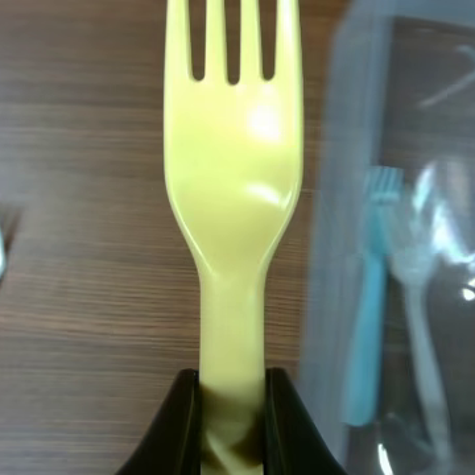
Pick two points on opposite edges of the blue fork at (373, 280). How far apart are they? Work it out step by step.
Physical span ~ 16.6 cm
Edge pixels: (358, 424), (386, 167)
Span in the image = sqrt((386 - 358)**2 + (424 - 167)**2) = 259 px
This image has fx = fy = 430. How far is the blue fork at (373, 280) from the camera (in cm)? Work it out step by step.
Distance = focal length * physical span / span in the image = 430 * 16.6 / 259 = 27.6 cm
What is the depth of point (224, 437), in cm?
8.7
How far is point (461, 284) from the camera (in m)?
0.277
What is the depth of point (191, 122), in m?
0.116
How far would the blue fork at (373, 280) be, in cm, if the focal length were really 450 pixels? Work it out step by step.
Distance = focal length * physical span / span in the image = 450 * 16.6 / 259 = 28.8 cm
